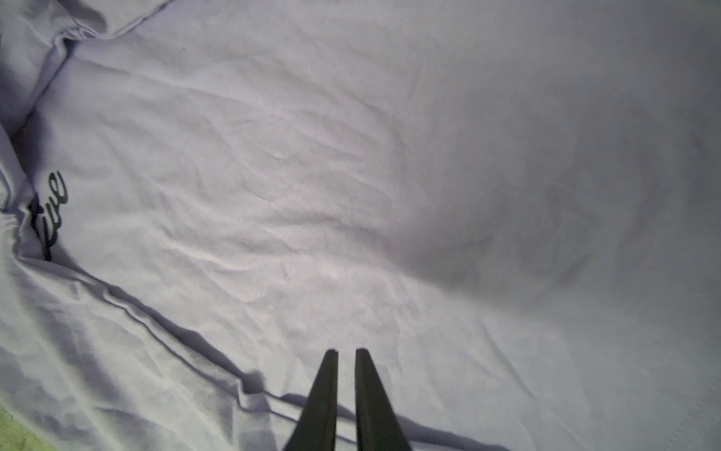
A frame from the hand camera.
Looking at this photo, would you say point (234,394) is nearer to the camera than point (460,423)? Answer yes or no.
No.
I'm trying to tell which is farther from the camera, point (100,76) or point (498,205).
Point (100,76).
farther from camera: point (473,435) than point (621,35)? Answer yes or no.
Yes.
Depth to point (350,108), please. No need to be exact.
About 5 in.
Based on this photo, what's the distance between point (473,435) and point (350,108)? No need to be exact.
About 7 in.
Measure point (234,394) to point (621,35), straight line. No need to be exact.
About 11 in.
